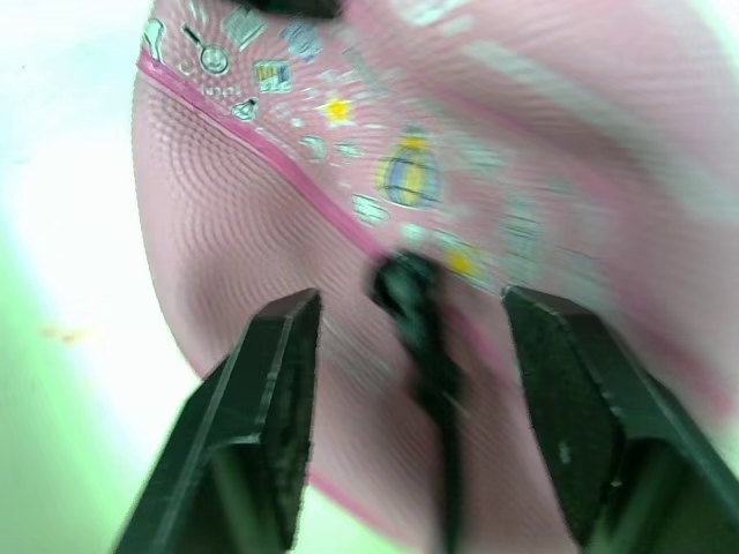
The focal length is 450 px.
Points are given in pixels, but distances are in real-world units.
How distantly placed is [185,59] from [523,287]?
4.02 inches

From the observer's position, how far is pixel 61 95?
0.781ft

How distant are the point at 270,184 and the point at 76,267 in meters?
0.130

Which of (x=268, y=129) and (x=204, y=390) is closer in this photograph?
(x=204, y=390)

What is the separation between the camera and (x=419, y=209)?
0.126 m

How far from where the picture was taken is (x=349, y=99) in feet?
0.387

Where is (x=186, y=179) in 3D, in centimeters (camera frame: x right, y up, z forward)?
(-5.0, 2.6, 12.2)

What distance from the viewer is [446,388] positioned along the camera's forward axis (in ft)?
0.391

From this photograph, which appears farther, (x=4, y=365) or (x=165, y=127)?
(x=4, y=365)

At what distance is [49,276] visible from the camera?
200 millimetres

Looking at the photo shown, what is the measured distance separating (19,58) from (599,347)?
0.317 m

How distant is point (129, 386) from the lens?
0.611 ft

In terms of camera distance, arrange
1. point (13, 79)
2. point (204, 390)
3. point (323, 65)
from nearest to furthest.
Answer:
point (204, 390)
point (323, 65)
point (13, 79)

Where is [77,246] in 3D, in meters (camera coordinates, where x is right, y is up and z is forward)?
(-0.136, 0.013, 0.207)

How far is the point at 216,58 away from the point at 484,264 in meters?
0.087

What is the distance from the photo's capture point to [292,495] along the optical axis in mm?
68

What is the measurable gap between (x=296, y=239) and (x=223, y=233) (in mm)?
21

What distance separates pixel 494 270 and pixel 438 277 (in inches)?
0.58

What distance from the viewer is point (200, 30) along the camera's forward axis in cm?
11.1

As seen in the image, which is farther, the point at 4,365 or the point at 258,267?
the point at 4,365

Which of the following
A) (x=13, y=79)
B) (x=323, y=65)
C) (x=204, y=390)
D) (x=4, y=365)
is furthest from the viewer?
(x=13, y=79)

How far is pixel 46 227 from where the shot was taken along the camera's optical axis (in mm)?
209

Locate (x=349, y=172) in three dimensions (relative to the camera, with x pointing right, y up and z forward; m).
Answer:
(-0.006, 0.030, 0.131)
